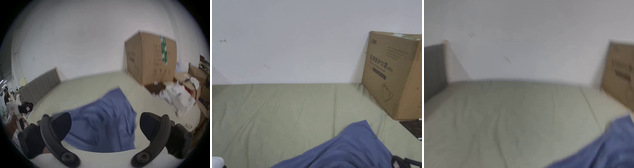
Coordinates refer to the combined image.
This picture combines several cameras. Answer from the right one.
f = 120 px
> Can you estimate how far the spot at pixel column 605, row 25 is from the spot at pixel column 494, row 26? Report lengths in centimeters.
~99 cm.
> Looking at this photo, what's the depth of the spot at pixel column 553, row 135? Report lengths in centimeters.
~41 cm.
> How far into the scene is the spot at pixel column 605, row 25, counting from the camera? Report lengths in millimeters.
~974 mm.
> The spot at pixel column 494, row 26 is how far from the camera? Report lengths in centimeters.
~98 cm.
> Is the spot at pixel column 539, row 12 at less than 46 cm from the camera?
No.
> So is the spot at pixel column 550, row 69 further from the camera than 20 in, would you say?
Yes.
